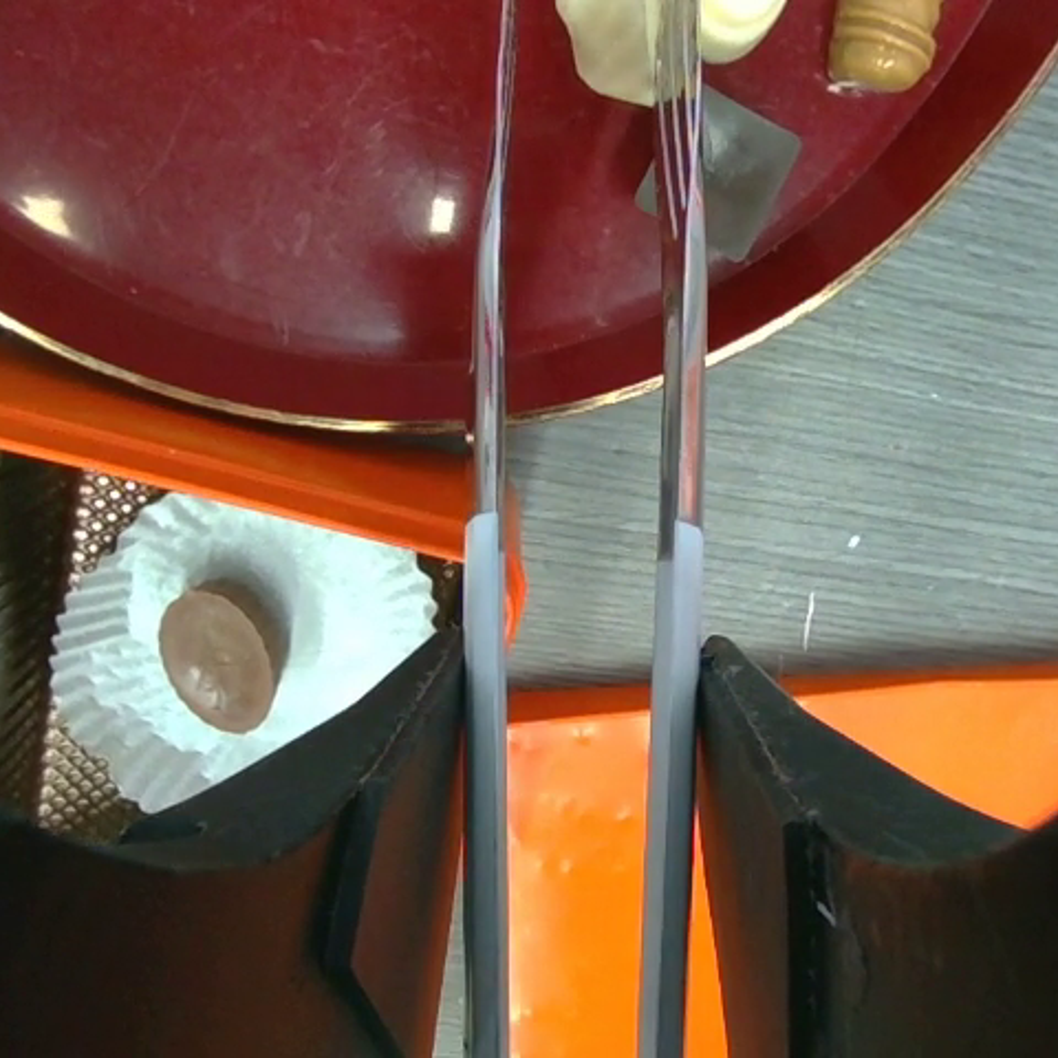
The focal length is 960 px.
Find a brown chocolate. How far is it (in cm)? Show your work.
Pixel: (221, 633)
Opposite edges: (200, 717), (238, 586)
Apparent size = √((238 − 200)² + (717 − 586)²) = 136 px
True size ≈ 3.3 cm
Distance from the camera = focal length × true size ÷ apparent size = 960 × 3.3 ÷ 136 = 23.3 cm
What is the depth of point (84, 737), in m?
0.22
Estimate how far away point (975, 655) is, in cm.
26.4
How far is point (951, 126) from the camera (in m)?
0.20
